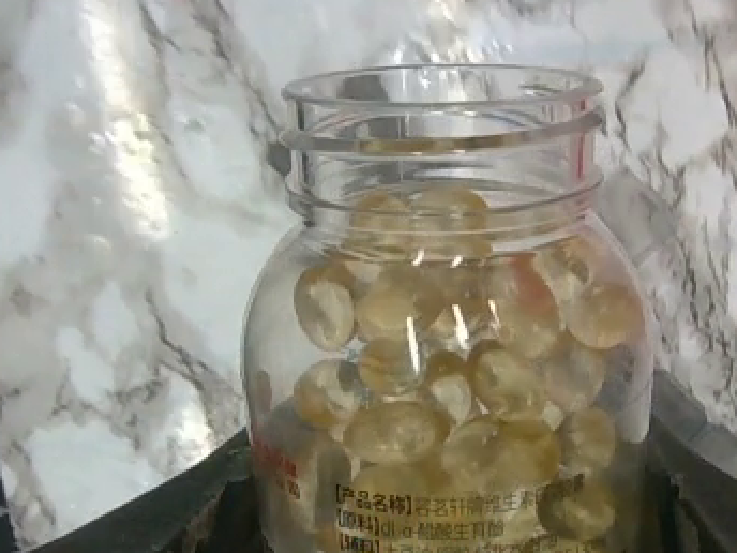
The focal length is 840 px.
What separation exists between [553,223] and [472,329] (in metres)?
0.01

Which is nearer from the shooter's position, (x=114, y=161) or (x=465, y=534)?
(x=465, y=534)

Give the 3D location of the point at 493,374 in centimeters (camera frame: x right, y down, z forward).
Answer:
(1.3, 1.0, 8.6)

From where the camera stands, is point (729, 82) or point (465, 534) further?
point (729, 82)

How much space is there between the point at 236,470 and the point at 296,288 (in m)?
0.03

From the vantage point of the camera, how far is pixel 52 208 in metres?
0.30

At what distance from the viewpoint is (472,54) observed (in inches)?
11.70

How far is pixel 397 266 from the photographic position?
0.09 m

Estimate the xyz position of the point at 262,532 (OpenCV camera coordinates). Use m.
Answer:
(-0.013, 0.032, 0.107)

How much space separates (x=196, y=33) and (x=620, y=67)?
14.8 centimetres

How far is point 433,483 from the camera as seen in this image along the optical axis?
0.283 feet

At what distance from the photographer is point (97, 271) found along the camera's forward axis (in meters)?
0.30

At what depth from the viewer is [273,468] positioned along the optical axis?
0.326 ft

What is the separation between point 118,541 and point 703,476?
2.61 inches

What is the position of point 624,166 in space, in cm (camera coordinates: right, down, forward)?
(9.3, -4.0, 29.7)

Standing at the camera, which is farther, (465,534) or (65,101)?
(65,101)

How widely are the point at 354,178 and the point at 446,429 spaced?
0.092 ft

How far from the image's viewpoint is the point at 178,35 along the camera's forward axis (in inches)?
11.83

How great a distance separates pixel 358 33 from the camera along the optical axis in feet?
0.98

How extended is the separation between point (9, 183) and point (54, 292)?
0.04 metres

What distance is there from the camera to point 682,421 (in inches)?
10.91
